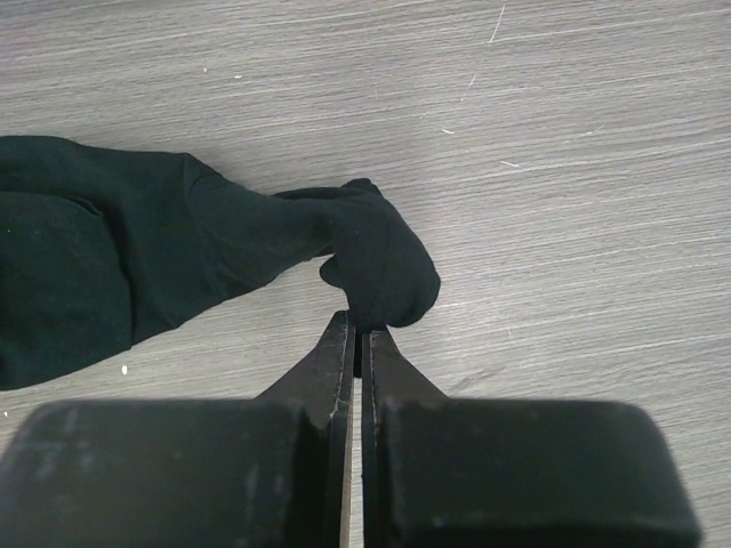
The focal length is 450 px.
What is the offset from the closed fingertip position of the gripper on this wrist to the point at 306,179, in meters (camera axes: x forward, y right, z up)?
(0.145, -0.037, 0.080)

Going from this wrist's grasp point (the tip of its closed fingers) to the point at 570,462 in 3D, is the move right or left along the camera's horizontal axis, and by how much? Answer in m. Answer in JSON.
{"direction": "right", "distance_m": 0.017}

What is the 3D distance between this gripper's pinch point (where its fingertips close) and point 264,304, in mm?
158

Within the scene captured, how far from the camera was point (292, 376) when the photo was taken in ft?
0.299

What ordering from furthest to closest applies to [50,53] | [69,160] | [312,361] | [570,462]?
[50,53], [69,160], [312,361], [570,462]

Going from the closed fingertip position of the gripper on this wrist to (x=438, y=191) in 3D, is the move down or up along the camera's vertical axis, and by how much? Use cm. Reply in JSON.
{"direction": "up", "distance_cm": 7.3}

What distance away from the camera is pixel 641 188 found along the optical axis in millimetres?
308

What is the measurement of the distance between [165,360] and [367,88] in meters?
0.223

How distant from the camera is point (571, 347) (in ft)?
1.006

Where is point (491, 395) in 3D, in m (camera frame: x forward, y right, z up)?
(0.304, 0.085, -0.083)

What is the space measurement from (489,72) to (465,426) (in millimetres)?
314

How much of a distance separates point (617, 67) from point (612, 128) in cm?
4.2

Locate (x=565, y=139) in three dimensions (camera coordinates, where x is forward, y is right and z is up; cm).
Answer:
(30.4, 13.6, 9.1)

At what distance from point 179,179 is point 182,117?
52mm

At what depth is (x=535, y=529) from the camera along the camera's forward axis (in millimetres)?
29

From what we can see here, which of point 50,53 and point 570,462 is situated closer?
point 570,462

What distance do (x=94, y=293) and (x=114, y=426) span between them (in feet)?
0.917

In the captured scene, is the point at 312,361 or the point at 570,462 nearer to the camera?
the point at 570,462

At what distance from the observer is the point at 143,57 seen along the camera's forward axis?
28.7 centimetres

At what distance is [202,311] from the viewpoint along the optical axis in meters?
0.285

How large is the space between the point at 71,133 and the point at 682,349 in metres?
0.438

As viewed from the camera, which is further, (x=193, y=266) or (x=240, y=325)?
(x=240, y=325)

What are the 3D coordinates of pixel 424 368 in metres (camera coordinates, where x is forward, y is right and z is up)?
(0.301, 0.038, -0.064)

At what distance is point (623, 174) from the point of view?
307 mm

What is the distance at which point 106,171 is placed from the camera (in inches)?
10.38

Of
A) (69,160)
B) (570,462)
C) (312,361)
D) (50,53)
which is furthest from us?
(50,53)

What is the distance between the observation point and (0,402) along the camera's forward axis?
28.5 centimetres
